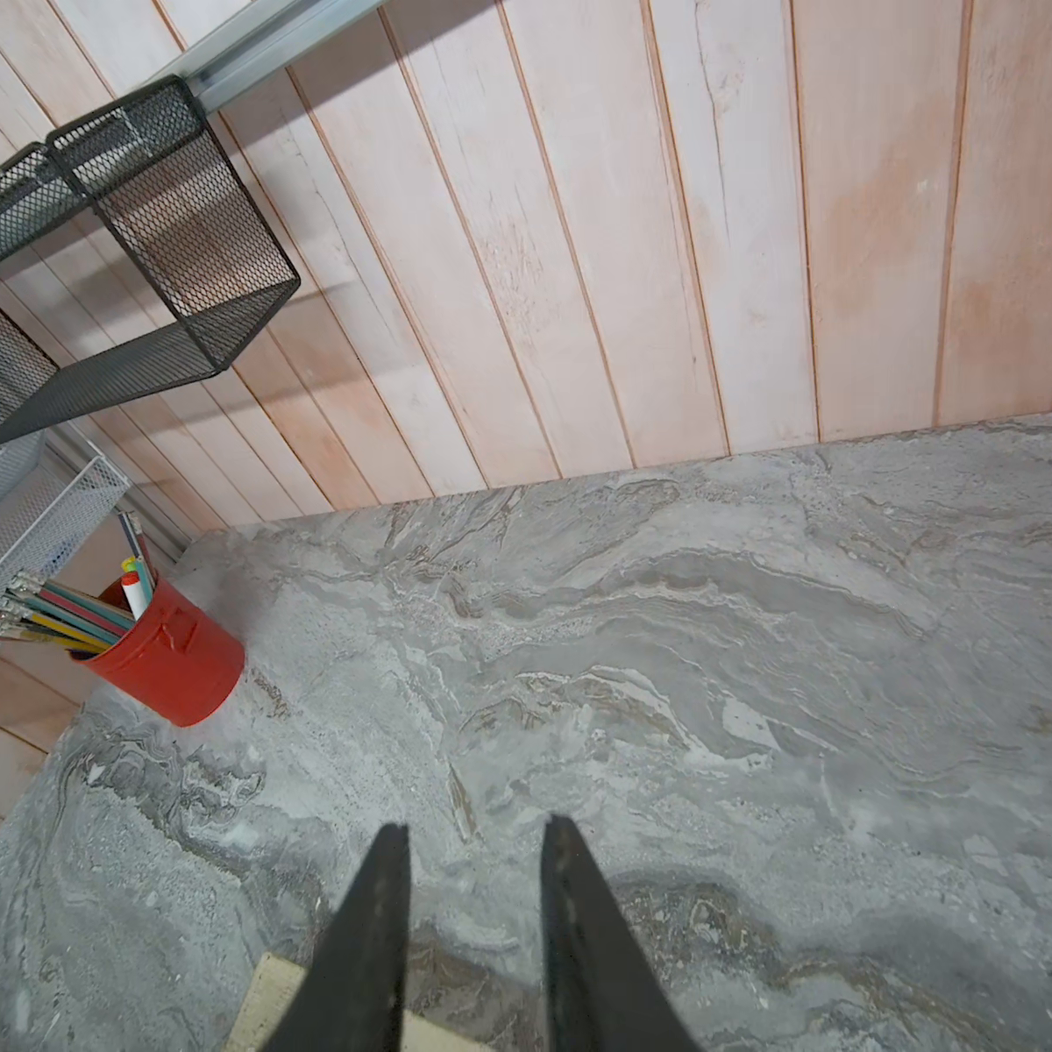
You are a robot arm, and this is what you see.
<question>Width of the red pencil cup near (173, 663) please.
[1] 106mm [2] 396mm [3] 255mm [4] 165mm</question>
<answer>[1]</answer>
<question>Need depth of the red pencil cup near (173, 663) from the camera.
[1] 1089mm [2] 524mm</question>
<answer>[2]</answer>
